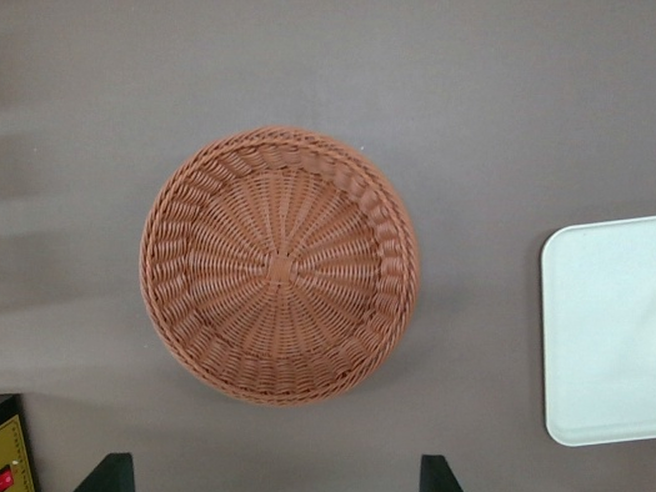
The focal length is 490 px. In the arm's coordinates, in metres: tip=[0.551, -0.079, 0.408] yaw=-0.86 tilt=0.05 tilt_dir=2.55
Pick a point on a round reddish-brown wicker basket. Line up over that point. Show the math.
Round reddish-brown wicker basket: at (279, 265)
Where the gripper would land: (320, 290)
Error right in the picture: about -0.046 m
Error up in the picture: about 0.029 m
Picture right, in the arm's axes = (cos(yaw), sin(yaw)) = (cos(-0.86), sin(-0.86)) = (0.652, -0.758)
Picture up, in the arm's axes = (-sin(yaw), cos(yaw)) = (0.758, 0.652)
Move = error right * picture right + error up * picture up = -0.046 * (0.652, -0.758) + 0.029 * (0.758, 0.652) = (-0.008, 0.054) m
Target = tip + move = (0.551, -0.079) + (-0.008, 0.054) = (0.543, -0.025) m
Length of the move = sqrt((-0.008)^2 + 0.054^2) = 0.055 m
Lined up already (within 0.02 m)? 0.055 >= 0.02, so no
